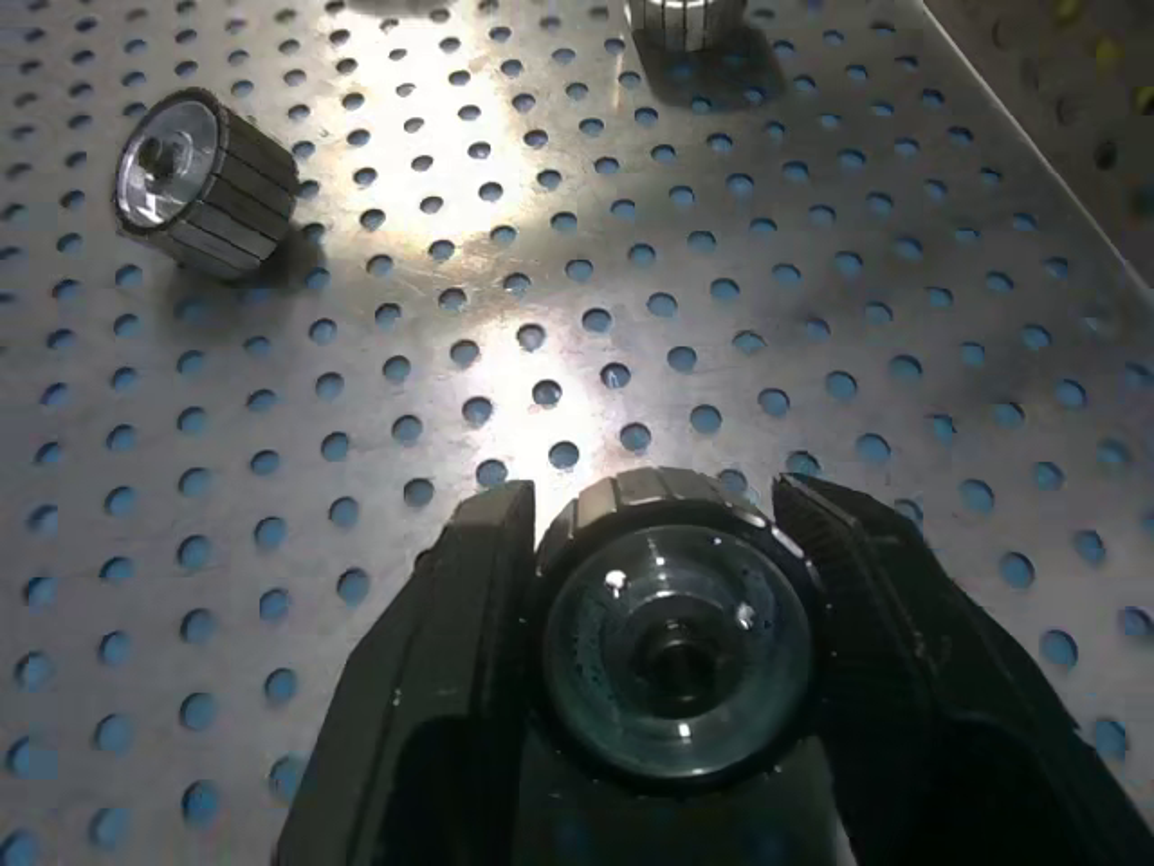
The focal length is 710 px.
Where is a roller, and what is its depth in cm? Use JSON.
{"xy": [197, 159], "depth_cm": 15.2}
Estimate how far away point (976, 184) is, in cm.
16.8
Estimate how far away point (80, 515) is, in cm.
14.5
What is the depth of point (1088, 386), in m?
0.143
